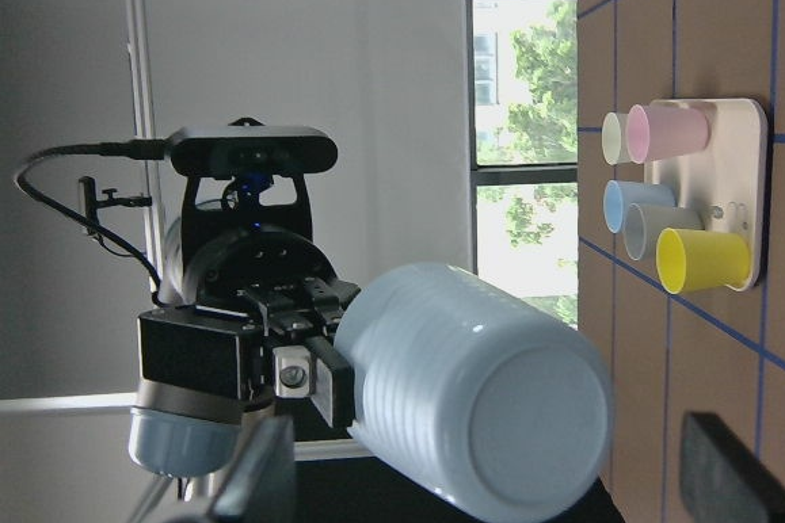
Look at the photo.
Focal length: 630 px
How far should the end effector advance along its axis to be level with the IKEA cup at x=483, y=397? Answer: Approximately 28 mm
